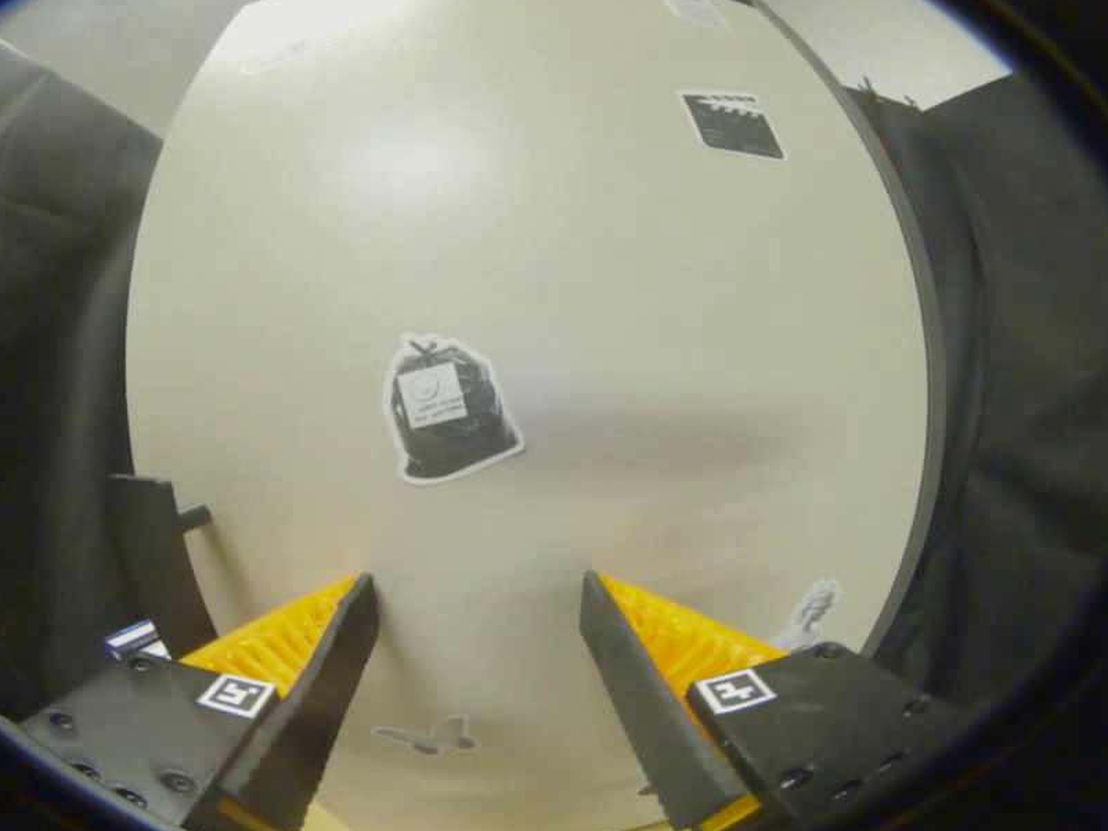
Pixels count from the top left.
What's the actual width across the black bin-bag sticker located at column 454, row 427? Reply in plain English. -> I'd say 3.7 cm.
